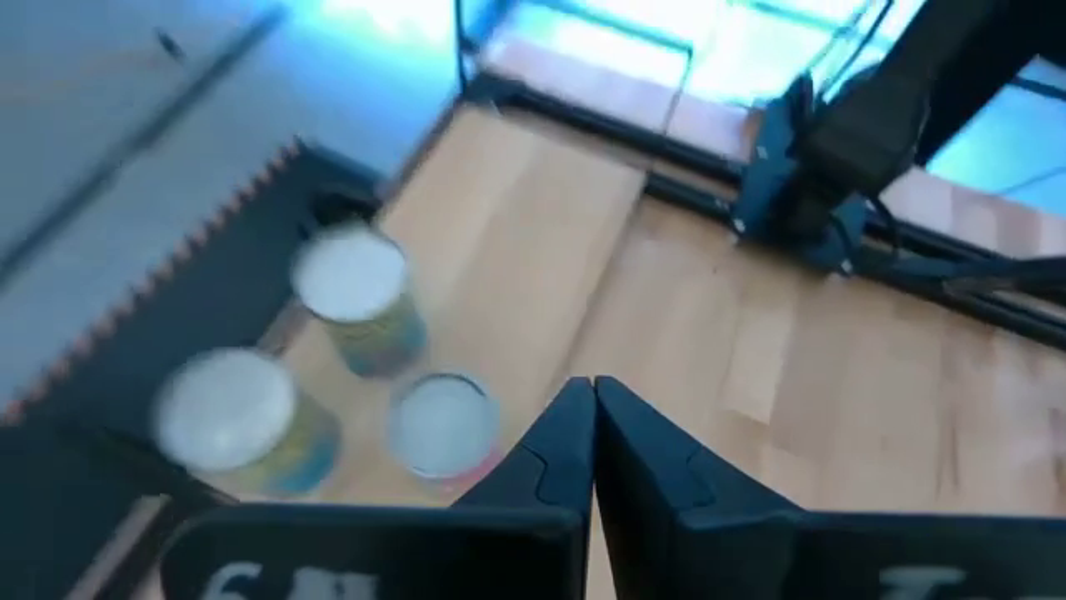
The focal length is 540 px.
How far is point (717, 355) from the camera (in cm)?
48.4
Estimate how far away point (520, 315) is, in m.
0.442
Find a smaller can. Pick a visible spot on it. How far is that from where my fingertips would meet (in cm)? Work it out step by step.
Where the fingertips would meet: pixel (587, 399), depth ~ 11.0 cm
Smaller can: pixel (442, 425), depth ~ 31.3 cm
Ahead = object depth - fingertip depth = 31.3 - 11.0 = 20.3 cm
Right of the fingertips ~ -6.6 cm
Down from the fingertips ~ 5.1 cm
Distance = sqrt(ahead**2 + right**2 + down**2) = sqrt(20.3**2 + (-6.6)**2 + 5.1**2) = 21.9 cm
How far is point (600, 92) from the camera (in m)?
0.612
